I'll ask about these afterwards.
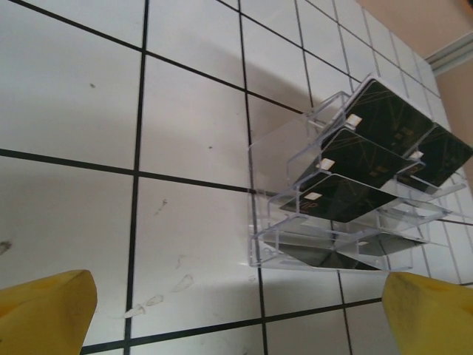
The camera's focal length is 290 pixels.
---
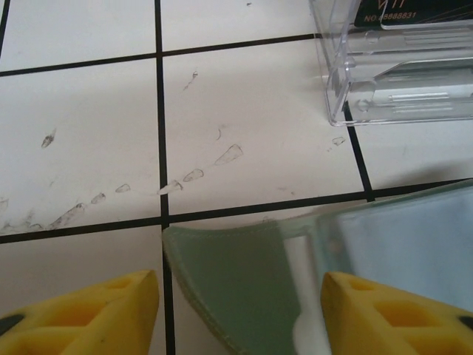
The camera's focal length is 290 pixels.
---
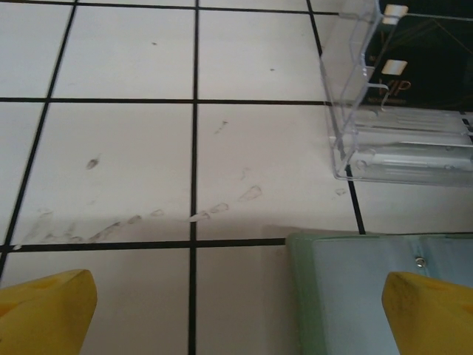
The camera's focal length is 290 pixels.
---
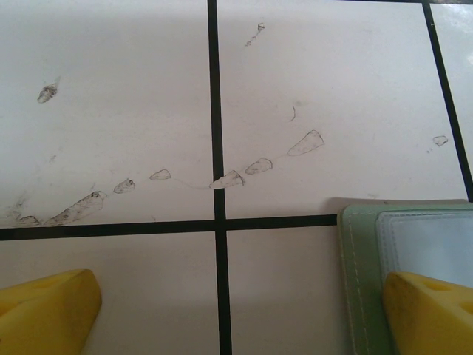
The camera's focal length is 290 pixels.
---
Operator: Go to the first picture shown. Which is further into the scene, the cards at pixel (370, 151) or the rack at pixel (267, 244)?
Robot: the rack
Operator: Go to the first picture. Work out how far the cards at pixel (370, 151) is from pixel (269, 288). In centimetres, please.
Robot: about 12.7 cm
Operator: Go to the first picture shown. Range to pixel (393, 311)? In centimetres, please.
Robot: about 8.8 cm
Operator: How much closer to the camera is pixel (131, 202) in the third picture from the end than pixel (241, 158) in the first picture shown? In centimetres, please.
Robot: 10.8 cm
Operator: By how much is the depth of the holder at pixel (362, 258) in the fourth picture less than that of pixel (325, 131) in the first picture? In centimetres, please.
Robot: 9.0 cm
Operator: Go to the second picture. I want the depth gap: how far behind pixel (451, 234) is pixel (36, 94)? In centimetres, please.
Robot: about 3.6 cm
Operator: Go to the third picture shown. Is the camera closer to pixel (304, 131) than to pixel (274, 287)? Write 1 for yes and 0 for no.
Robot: 0
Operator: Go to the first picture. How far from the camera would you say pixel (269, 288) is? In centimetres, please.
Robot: about 22.9 cm
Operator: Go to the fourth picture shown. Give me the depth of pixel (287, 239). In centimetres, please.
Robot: about 10.4 cm
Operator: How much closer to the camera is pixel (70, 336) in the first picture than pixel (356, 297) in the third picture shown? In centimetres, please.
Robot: 7.3 cm
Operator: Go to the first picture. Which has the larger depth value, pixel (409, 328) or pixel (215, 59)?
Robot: pixel (215, 59)
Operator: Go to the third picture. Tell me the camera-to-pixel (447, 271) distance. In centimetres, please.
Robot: about 16.4 cm
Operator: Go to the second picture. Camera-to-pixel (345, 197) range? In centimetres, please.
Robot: about 14.1 cm
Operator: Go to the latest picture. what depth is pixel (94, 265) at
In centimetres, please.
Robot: about 9.6 cm
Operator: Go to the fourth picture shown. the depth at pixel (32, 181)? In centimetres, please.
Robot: about 10.0 cm
